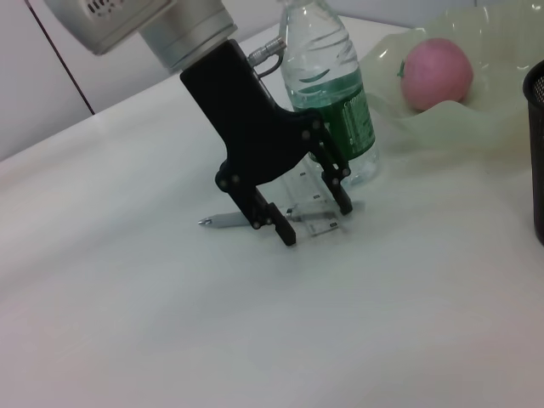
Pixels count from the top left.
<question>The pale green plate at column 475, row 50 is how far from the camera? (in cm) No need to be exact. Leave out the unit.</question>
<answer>53</answer>
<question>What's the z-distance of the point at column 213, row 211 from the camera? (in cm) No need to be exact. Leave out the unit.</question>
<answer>49</answer>
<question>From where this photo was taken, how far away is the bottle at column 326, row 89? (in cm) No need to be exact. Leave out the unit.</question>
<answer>39</answer>
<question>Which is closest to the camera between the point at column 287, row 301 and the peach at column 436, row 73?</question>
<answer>point at column 287, row 301</answer>
